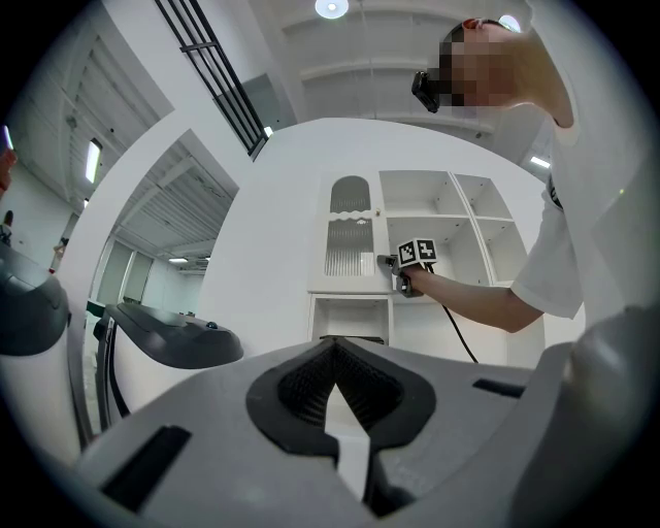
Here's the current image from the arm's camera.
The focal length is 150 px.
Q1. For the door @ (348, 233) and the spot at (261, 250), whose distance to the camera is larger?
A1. spot at (261, 250)

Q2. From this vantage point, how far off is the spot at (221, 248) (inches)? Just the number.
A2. 45.1

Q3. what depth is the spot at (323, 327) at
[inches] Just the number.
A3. 25.6

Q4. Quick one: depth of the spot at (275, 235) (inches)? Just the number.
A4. 40.6

